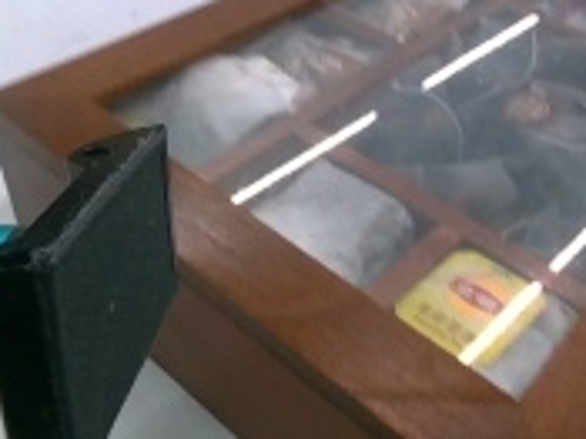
Calculate the distance from the yellow packet at 470,303 to the point at 403,21. Give it in millimetres. Return JSON.
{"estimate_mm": 143}
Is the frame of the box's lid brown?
Yes, it is brown.
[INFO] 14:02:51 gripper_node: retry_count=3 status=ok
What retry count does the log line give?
The log line gives a retry count of 3.
depth of the yellow packet at 470,303
Give it in millimetres. Return JSON.
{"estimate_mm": 181}
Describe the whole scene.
A brown wooden box with a clear lid and several compartments sits on a pale surface, holding whitish packets and a yellow tag with a red logo. Bright streaks of light reflect off the lid, and a black gripper part juts in from the left.
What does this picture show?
It shows a close view of a compartmented brown wooden box with a clear lid and small packets inside, with a black gripper part at the left.
